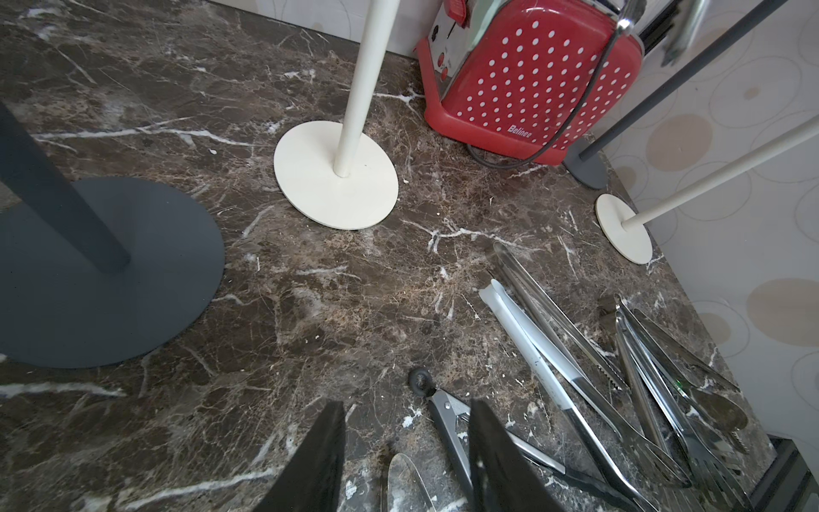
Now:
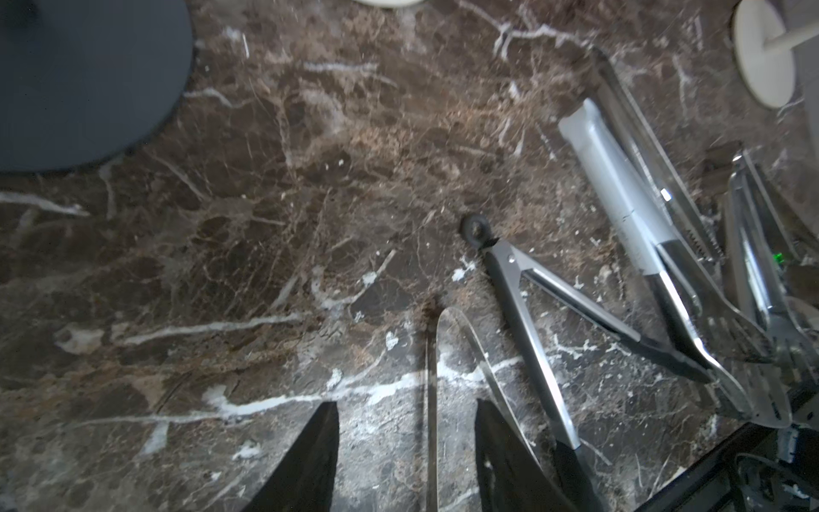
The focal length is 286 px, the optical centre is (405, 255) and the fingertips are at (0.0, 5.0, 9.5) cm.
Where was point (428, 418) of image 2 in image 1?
out of view
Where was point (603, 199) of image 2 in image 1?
[519, 348]
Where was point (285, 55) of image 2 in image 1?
[284, 267]
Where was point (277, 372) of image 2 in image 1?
out of view
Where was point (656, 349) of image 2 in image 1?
[582, 481]
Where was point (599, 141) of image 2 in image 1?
[506, 307]
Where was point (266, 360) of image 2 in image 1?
out of view
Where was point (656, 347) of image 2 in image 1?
[582, 480]
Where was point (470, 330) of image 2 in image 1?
[418, 475]
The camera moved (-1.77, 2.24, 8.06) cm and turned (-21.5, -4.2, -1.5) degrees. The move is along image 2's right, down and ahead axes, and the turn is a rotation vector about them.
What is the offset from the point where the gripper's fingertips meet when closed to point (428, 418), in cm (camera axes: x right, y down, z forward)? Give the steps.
In image 1: out of view, so can't triangulate
Depth by eye: about 18.5 cm
Right of the camera: about 1.5 cm
Down from the camera: about 9.9 cm
Offset = (right, down, depth) - fingertips = (1.5, 9.9, 18.5) - (0.0, 5.0, 9.5) = (1.5, 4.9, 9.0) cm
Between the fingers? no
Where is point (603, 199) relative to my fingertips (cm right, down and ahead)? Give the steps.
In image 1: (519, 348)
Lens distortion: small
With the camera's turn undone = (519, 348) rotated by (21.5, 4.2, 1.5) degrees = (537, 242)
Disparity in x = 537 - 603 = -66 px
Pixels from centre = 537 - 405 = 132 px
Depth = (focal length * move right - pixels from centre * move ahead) / disparity = (286 * (-1.77) - 132 * 8.06) / (-66) = (-506.22 - 1063.92) / (-66) = -1570.14 / (-66) = 23.8 cm
Right of the camera: about 16.4 cm
Down from the camera: about -4.3 cm
Offset = (right, down, depth) - fingertips = (16.4, -4.3, 23.8) - (0.0, 5.0, 9.5) = (16.4, -9.3, 14.3) cm
Between the fingers? no
